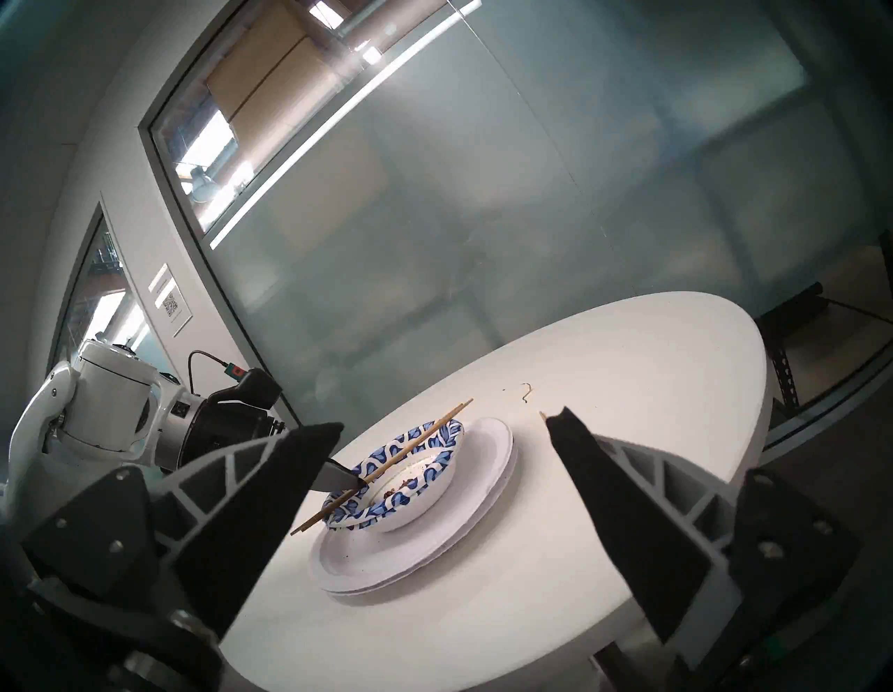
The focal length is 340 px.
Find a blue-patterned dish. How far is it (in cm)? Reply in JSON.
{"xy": [413, 484], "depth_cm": 29.7}
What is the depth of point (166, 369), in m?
1.652
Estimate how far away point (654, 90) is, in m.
0.769
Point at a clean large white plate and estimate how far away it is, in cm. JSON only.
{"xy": [351, 563], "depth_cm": 31.9}
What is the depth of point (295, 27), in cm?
103.1
